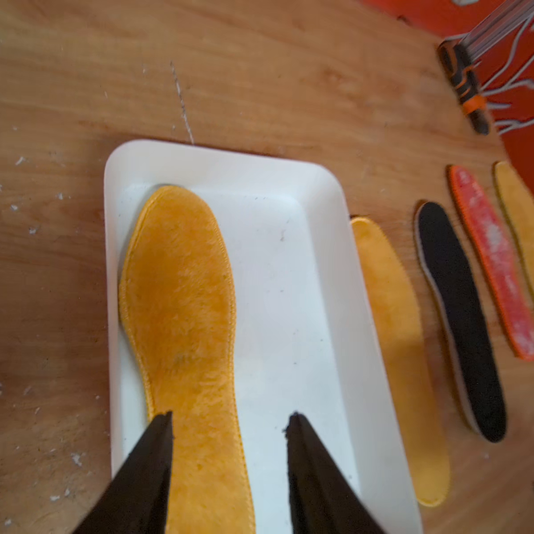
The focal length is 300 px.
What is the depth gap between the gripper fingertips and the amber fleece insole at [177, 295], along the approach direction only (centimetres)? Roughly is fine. About 11 cm
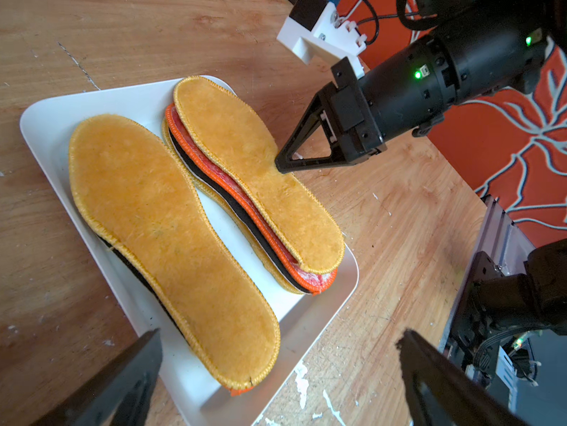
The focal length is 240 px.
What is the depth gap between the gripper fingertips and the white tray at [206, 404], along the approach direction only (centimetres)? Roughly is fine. About 3 cm
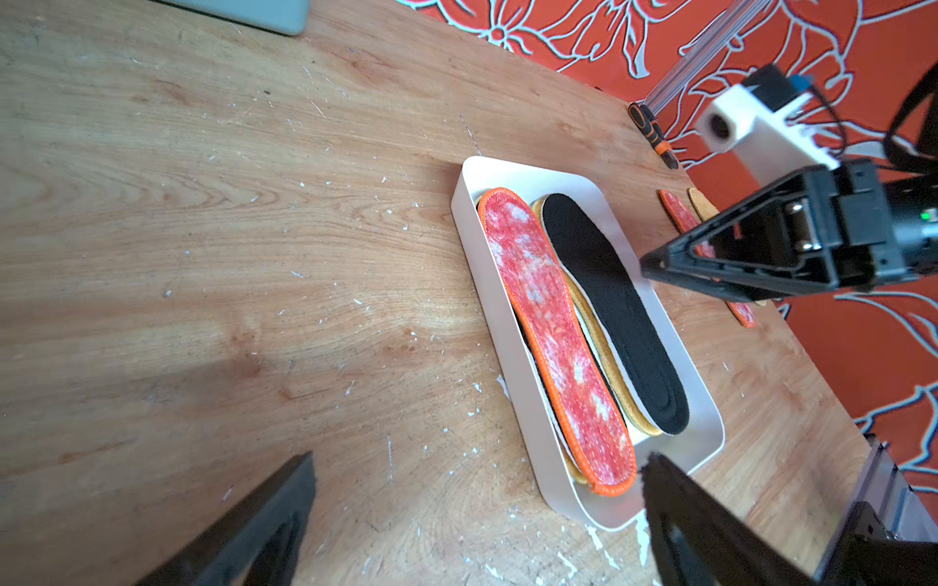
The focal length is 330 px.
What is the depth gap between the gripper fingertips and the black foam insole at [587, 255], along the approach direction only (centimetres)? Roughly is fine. About 24 cm
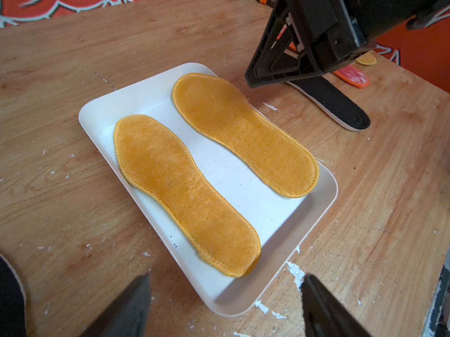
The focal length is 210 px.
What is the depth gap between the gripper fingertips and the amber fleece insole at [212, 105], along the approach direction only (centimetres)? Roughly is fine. About 24 cm
